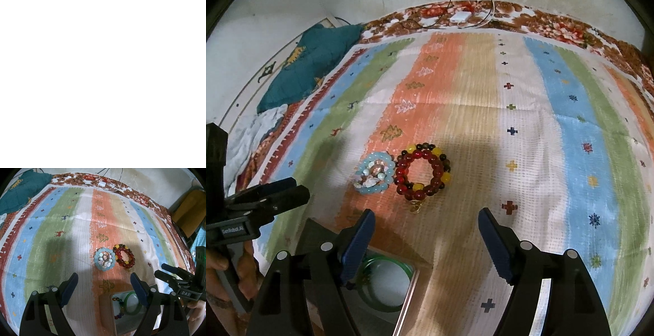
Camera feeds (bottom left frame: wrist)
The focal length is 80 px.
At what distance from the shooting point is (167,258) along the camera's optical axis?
14.20 inches

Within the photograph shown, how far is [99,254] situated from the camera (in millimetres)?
224

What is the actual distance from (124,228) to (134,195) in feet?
2.194

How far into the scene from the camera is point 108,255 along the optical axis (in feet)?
0.770

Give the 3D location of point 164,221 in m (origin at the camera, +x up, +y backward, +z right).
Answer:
(0.425, -0.755, 0.795)

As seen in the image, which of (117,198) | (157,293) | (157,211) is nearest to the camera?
(157,293)

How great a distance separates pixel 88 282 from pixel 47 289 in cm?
10.1

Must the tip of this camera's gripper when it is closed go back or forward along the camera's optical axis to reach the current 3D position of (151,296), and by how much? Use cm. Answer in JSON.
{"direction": "back", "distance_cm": 6.8}

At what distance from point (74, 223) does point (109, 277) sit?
210mm

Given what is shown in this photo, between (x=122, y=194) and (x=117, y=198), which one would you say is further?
(x=122, y=194)

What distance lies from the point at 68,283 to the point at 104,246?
181 millimetres

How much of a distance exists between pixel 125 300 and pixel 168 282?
12.0cm

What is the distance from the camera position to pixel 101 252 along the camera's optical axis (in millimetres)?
231

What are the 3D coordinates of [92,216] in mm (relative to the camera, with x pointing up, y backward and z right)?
(148, -295, -47)

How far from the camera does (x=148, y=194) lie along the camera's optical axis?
74.5 centimetres

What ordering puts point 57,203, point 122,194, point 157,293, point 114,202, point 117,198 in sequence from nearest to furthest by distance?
point 157,293 → point 57,203 → point 114,202 → point 117,198 → point 122,194

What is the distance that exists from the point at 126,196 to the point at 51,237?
73.8cm

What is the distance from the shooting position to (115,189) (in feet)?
1.872

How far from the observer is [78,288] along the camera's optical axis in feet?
0.537

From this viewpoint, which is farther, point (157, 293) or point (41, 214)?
point (41, 214)

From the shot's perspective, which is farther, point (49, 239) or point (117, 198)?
point (117, 198)

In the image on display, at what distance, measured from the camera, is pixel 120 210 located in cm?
40.5

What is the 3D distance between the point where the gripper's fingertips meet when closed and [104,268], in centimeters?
8.1

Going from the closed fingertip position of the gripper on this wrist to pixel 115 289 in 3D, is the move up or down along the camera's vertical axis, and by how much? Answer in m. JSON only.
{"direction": "down", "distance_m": 0.061}

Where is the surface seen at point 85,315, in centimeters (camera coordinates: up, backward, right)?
(-13.9, -13.6, -4.4)

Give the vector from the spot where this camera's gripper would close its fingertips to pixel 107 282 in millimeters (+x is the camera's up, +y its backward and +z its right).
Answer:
(-41, -65, 8)

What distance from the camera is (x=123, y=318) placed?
6.09 inches
